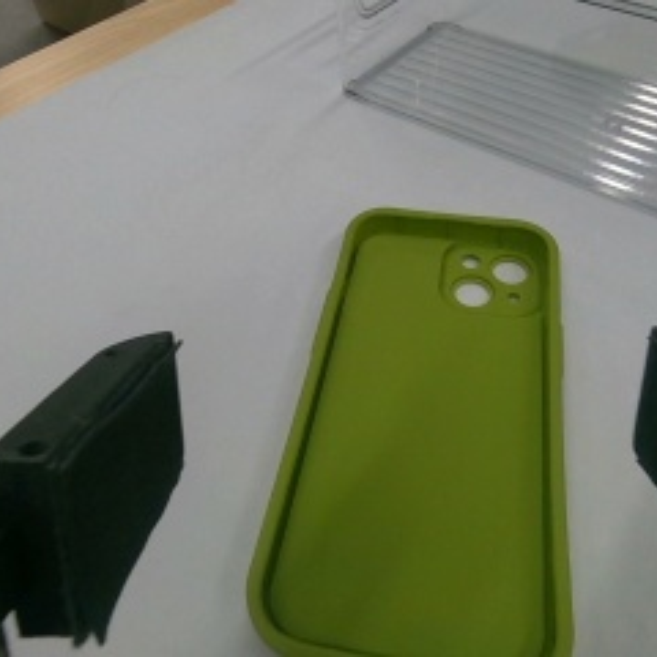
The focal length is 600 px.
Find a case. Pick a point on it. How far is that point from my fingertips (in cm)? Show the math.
Where the fingertips would meet: at (399, 367), depth ≈ 11.4 cm
Case: at (425, 453), depth ≈ 17.2 cm
Ahead = object depth - fingertip depth = 17.2 - 11.4 = 5.8 cm
Right of the fingertips ≈ 1.3 cm
Down from the fingertips ≈ 2.9 cm
Total distance = √(ahead² + right² + down²) = √(5.8² + 1.3² + 2.9²) = 6.6 cm
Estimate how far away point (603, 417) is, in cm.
17.8
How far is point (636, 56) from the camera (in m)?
0.309
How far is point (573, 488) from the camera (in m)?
0.164
